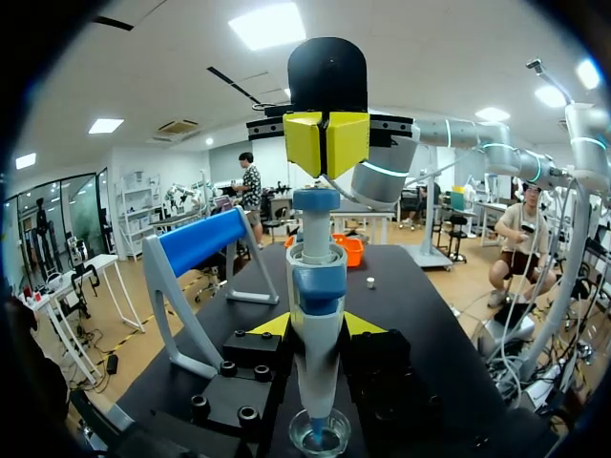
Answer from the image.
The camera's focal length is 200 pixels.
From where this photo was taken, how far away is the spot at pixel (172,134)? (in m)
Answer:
3.223 m, roughly.
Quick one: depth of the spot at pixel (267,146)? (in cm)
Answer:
It's about 535.2 cm away.
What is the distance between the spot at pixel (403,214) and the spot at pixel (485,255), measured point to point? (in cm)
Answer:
I get 268.4 cm.
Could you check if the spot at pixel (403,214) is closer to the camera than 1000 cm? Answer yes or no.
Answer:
yes
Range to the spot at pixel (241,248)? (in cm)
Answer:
Looks like 305.3 cm.
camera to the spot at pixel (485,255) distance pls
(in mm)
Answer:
It's 2456 mm away.
